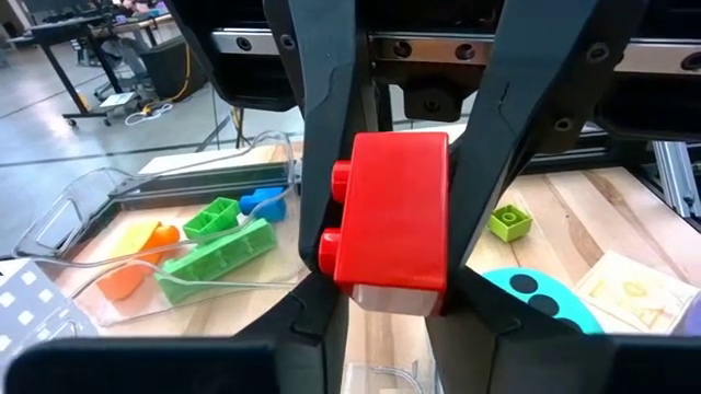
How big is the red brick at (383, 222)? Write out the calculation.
Actual size ≈ 3.8 cm
Edge pixels: (381, 311), (386, 131)
Size in the image = √((386 - 381)² + (311 - 131)²) = 180 px
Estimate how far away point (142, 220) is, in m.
0.515
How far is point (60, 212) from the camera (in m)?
0.376
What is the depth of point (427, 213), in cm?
6.8
